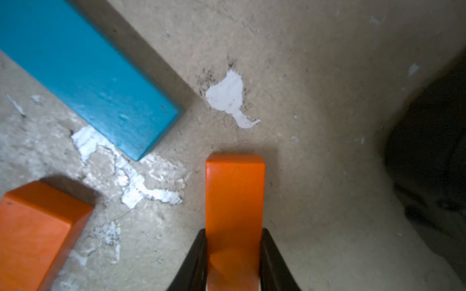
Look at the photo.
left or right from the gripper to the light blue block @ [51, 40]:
left
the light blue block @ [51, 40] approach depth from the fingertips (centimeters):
0.7
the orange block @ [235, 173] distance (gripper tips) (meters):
0.043
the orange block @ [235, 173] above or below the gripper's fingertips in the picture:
above
